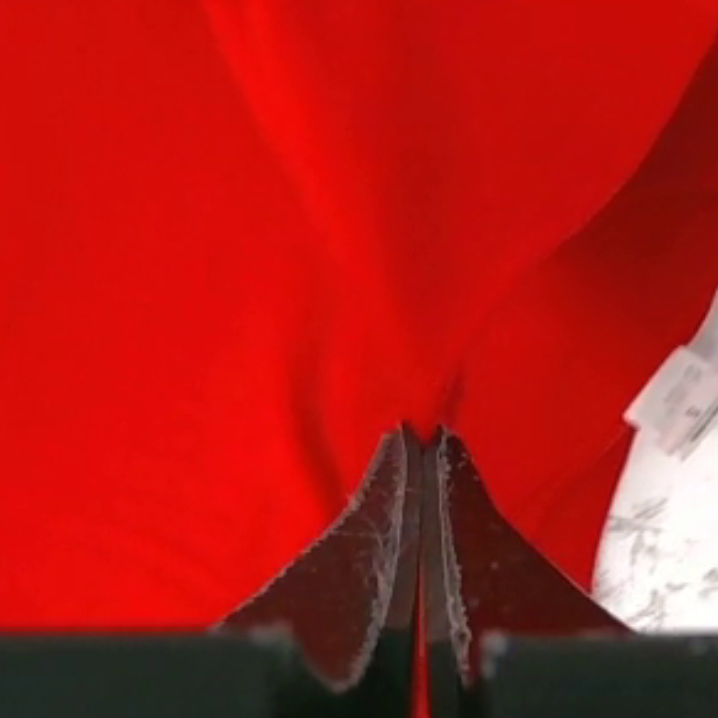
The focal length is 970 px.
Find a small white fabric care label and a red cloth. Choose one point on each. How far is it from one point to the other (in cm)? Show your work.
Small white fabric care label: pixel (679, 400), depth: about 26.9 cm
Red cloth: pixel (164, 112), depth: about 29.4 cm
Difference in the image plane: about 17.4 cm
Depth difference = 29.4 - 26.9 = 2.5 cm
Distance = sqrt(difference in the image plane^2 + depth difference^2) = sqrt(17.4^2 + 2.5^2) = 17.6 cm
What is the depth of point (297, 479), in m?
0.303
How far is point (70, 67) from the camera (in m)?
0.296
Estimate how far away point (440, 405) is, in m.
0.294
